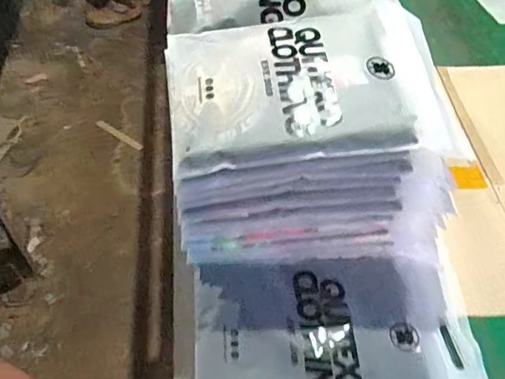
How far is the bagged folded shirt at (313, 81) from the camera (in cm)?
62.4
